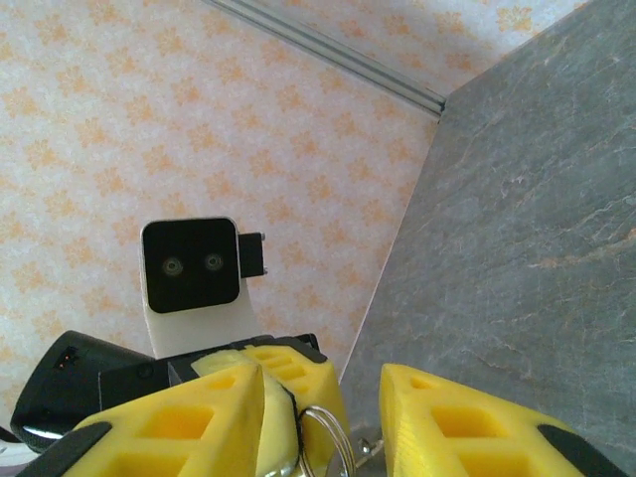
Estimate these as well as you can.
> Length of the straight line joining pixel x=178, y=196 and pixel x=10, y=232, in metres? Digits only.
0.294
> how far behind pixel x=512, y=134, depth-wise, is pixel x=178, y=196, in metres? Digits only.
0.252
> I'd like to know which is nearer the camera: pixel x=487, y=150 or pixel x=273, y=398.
pixel x=273, y=398
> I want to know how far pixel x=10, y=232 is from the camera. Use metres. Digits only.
0.685
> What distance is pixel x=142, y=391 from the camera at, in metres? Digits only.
0.154
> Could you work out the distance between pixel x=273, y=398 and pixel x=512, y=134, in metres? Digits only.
0.488
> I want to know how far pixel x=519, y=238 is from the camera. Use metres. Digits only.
0.400
